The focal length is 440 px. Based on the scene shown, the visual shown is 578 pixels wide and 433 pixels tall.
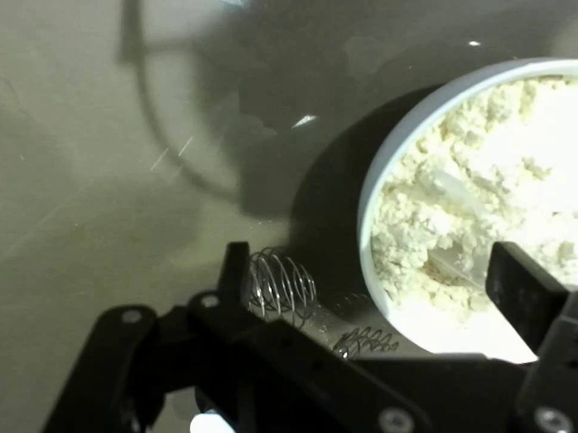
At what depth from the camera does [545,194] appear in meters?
0.21

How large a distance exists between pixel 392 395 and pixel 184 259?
0.798 ft

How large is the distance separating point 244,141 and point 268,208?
47 millimetres

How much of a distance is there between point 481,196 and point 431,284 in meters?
0.06

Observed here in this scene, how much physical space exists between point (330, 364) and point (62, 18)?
23.9cm

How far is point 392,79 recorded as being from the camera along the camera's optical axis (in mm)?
250

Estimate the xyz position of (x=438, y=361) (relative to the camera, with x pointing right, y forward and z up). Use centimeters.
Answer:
(3.3, 9.7, -3.2)

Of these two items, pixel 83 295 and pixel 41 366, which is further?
pixel 41 366

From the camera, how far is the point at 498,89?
7.81 inches

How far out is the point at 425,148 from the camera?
0.690ft

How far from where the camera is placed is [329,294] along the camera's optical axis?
31.5cm

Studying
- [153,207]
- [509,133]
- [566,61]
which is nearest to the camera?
[566,61]

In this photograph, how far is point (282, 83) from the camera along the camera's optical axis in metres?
0.25

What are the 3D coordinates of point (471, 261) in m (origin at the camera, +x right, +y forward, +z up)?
(0.091, 0.221, -0.023)

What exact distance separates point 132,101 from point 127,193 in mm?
58

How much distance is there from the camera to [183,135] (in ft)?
0.86

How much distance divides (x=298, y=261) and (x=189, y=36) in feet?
0.51

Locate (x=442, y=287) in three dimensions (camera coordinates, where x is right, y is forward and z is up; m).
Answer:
(0.082, 0.237, -0.038)

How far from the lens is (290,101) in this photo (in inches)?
10.06

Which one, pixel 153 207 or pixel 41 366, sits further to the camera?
pixel 41 366

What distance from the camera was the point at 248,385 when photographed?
9.6cm

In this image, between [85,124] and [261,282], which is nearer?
[85,124]

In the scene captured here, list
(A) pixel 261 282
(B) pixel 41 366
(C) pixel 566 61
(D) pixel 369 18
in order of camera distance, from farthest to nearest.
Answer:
(B) pixel 41 366 > (A) pixel 261 282 > (D) pixel 369 18 > (C) pixel 566 61
